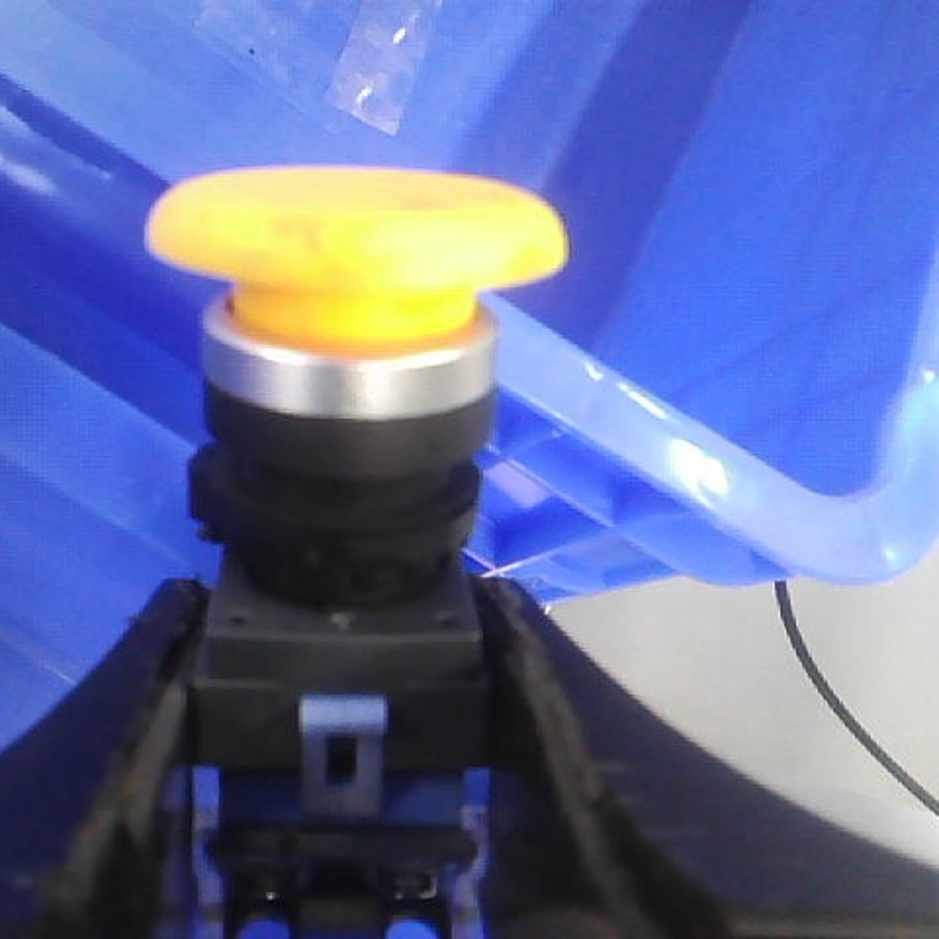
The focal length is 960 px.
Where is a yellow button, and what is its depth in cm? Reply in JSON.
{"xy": [345, 259], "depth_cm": 8.7}
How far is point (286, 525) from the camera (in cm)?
10.0
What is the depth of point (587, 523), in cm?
18.3
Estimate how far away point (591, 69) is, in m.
0.39
